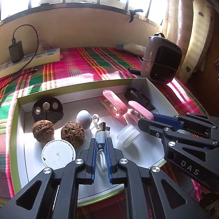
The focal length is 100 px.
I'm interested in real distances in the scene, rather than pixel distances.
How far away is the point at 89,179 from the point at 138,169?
38mm

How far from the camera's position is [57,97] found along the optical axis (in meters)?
0.145

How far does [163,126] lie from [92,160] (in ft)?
0.297

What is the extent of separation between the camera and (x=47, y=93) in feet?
0.429

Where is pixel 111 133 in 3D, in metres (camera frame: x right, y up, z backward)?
(0.003, -0.034, -0.144)

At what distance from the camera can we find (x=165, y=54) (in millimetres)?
203

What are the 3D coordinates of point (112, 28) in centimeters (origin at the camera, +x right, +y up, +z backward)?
(2.2, 36.9, -37.0)

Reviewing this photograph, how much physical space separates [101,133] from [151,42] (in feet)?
0.769

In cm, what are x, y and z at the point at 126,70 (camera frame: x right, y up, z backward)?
(5.1, 11.6, -29.2)

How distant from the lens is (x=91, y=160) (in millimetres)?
77

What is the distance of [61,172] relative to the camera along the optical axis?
0.062 m

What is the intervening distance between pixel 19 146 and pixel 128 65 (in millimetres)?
352

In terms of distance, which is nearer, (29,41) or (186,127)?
(186,127)

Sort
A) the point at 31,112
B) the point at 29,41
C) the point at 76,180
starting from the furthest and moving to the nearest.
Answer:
the point at 29,41
the point at 31,112
the point at 76,180

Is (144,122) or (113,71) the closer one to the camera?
(144,122)

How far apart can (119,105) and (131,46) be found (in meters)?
0.374

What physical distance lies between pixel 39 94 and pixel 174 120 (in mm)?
194

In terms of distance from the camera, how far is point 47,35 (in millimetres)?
275

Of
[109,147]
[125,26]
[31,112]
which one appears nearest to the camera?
[109,147]

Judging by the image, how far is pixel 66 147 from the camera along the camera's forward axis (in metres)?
0.089

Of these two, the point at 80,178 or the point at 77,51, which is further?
the point at 77,51

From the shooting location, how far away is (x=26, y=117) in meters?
0.126

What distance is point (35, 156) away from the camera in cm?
9.6
